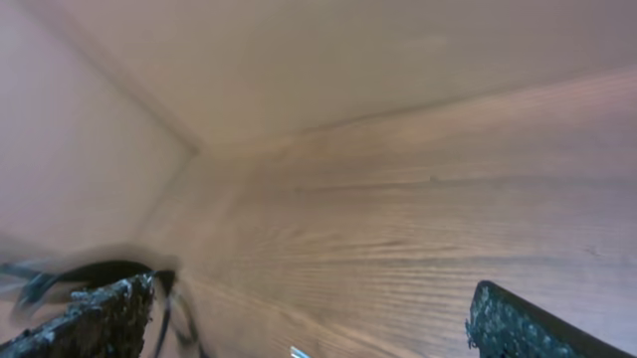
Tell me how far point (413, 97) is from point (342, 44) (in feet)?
0.49

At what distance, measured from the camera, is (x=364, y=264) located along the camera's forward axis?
1.394 ft

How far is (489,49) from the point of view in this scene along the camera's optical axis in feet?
1.41

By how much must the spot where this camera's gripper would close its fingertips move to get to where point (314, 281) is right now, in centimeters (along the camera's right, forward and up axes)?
(-0.2, 36.0, -11.2)

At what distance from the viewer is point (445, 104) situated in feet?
1.72

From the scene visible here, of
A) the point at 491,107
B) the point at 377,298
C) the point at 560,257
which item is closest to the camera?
the point at 560,257

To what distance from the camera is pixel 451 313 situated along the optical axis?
32.6 centimetres

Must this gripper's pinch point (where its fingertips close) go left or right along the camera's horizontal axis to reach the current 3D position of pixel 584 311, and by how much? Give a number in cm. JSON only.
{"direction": "right", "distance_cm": 22.6}

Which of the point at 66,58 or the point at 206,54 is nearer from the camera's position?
the point at 206,54

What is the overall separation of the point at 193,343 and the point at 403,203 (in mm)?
403

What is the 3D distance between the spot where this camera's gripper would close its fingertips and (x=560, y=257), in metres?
0.31

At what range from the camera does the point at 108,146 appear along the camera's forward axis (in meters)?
0.91

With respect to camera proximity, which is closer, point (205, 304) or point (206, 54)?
point (205, 304)

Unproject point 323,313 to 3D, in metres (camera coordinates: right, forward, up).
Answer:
(0.010, 0.413, -0.175)

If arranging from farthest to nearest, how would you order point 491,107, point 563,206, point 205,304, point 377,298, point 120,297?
point 205,304, point 491,107, point 377,298, point 563,206, point 120,297

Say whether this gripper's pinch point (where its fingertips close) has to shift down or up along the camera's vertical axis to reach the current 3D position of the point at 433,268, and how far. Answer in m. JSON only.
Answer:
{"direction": "down", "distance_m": 0.069}

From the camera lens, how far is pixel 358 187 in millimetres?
521

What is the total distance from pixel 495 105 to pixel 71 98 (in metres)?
0.98

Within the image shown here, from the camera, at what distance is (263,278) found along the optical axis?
0.52 metres

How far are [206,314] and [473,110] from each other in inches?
21.27

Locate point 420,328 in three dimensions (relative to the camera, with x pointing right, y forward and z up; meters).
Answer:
(0.109, 0.335, -0.158)

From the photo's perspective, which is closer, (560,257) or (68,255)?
(560,257)

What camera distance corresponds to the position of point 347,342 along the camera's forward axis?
0.37 m

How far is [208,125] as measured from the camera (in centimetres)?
92.1

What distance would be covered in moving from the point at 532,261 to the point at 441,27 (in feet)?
1.03

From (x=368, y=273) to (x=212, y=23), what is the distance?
52.3 centimetres

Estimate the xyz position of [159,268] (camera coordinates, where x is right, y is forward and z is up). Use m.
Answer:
(-0.360, 0.741, -0.209)
